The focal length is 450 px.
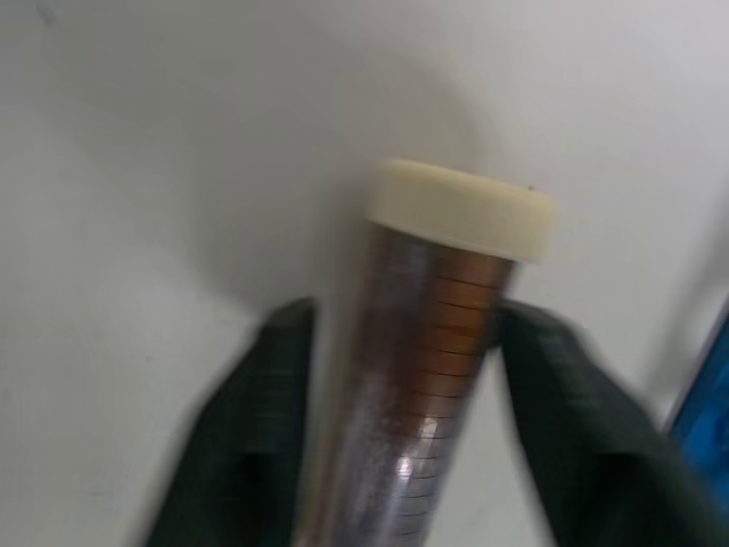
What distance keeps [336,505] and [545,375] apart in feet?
0.19

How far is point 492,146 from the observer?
0.347 feet

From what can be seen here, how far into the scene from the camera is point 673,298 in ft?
0.46

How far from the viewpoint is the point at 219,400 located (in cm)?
6.9

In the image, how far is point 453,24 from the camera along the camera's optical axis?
0.10m

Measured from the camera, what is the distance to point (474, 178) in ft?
0.26

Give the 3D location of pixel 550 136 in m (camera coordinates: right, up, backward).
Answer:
(0.046, 0.034, -0.110)

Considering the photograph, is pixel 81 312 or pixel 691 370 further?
pixel 691 370

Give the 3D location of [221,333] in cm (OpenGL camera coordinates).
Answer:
(-3.5, -1.4, -10.7)

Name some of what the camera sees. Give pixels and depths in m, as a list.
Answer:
- tan cap [463, 211]: 0.079 m

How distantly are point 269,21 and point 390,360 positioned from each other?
0.07 m

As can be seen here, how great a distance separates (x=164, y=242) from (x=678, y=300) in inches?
5.92

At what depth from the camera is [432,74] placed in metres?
0.10

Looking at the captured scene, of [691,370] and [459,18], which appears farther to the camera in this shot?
[691,370]

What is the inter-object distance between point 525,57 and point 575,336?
0.07 metres

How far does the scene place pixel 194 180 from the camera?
9.7 centimetres

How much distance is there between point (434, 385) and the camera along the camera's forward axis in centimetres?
9.0
